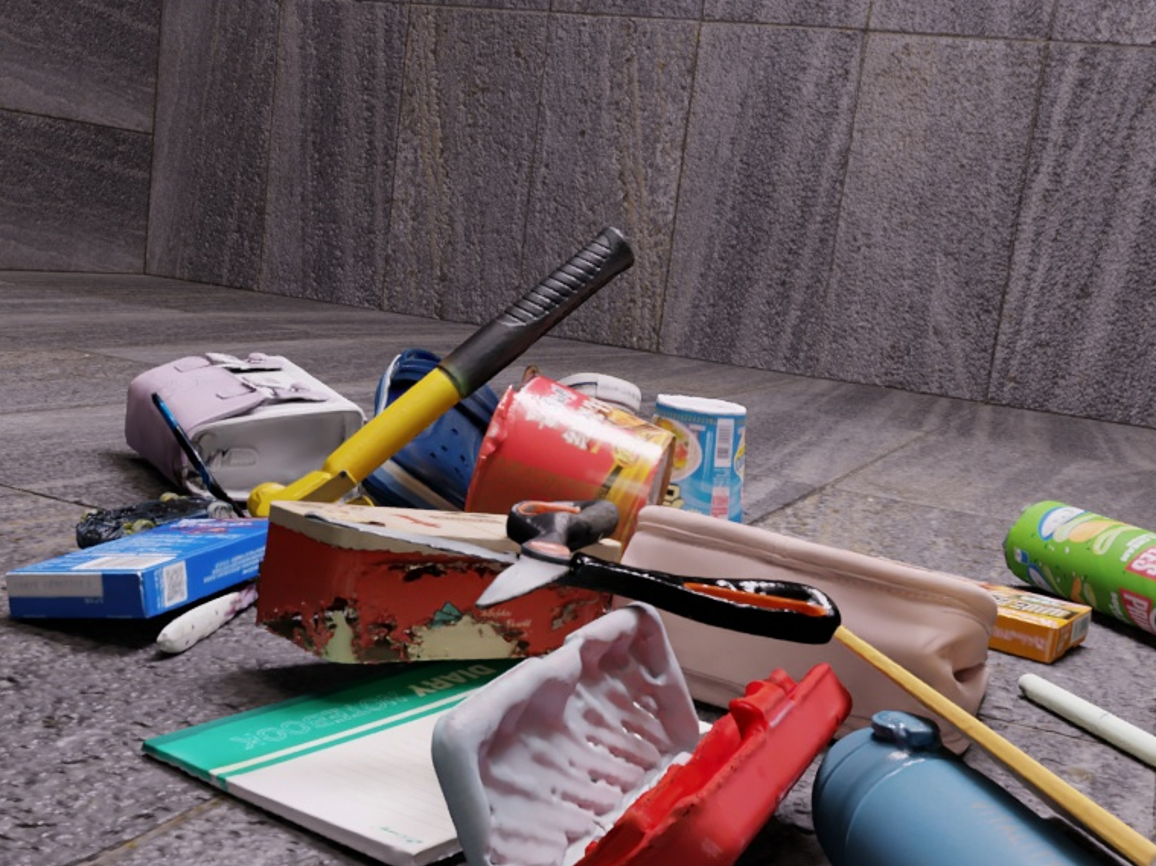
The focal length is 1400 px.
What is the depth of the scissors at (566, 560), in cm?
59.7
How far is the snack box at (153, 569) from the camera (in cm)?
76.0
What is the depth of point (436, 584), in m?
0.651
